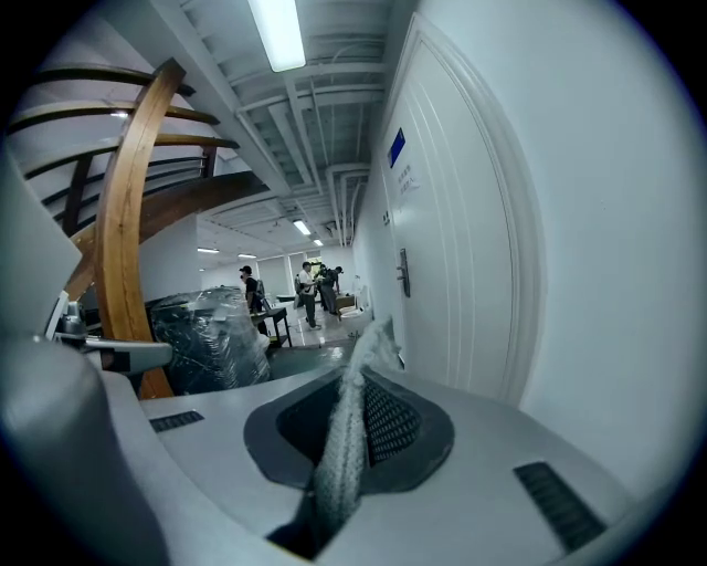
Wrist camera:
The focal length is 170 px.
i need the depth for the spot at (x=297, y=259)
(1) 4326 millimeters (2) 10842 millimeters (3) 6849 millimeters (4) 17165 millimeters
1
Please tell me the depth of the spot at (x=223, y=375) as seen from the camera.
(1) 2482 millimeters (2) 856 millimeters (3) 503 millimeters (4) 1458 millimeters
2
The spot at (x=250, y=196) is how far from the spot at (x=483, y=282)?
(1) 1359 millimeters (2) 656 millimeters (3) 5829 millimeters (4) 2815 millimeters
4
